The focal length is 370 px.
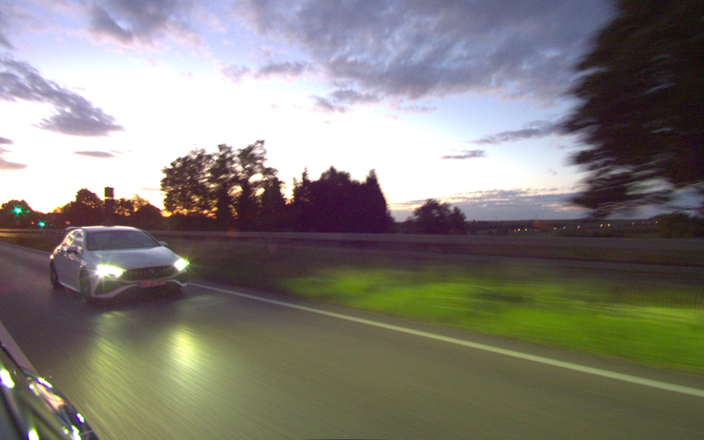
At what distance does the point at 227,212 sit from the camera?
3799 centimetres

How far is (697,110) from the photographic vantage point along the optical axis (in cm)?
1274

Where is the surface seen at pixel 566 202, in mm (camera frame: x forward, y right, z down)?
(18631, 11216, -779)

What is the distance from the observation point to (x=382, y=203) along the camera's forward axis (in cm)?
3356

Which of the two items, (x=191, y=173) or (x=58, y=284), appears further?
(x=191, y=173)

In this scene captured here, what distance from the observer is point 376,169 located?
34828mm

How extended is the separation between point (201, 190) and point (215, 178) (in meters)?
4.79

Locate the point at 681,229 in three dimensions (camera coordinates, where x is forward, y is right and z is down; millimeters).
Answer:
(68334, 62608, 2011)

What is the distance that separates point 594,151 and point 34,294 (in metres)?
20.4

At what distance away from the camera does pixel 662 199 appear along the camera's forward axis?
18.2m

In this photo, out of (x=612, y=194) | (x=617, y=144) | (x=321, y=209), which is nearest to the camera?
(x=617, y=144)

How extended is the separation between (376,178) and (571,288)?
29.4m

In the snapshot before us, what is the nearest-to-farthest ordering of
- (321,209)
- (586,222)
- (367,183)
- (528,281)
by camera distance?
(528,281), (586,222), (367,183), (321,209)

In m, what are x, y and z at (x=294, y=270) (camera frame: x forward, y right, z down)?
(8.36, -1.19, 1.14)

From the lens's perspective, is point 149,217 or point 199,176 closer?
point 199,176

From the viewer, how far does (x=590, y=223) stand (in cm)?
1873

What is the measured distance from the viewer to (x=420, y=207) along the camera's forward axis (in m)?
63.9

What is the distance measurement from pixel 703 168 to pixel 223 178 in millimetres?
39620

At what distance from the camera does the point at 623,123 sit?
14.5 meters

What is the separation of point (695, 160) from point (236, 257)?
59.1 ft

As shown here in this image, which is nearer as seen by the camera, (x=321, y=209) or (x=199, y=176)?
(x=321, y=209)

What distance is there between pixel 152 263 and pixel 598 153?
18.5 meters

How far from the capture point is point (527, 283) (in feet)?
19.0
